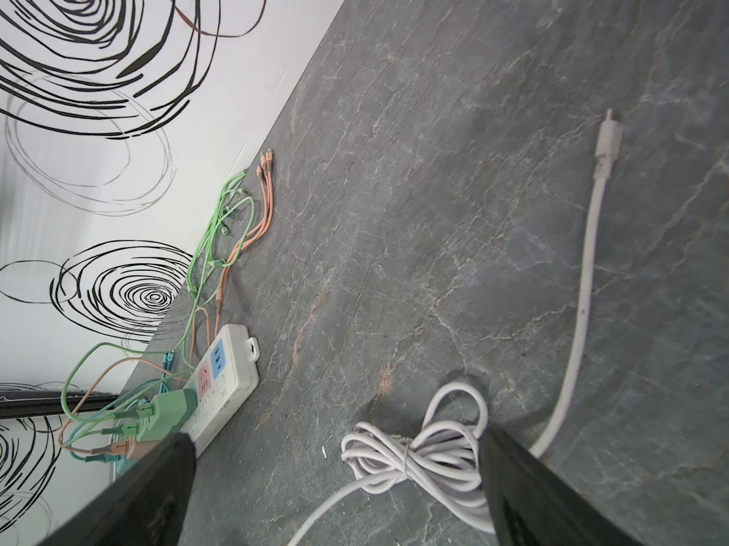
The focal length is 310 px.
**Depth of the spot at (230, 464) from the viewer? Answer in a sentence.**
Its depth is about 13.7 in.

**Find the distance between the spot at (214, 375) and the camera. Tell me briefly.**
Roughly 13.7 in.

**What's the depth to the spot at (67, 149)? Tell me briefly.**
Depth: 15.2 in.

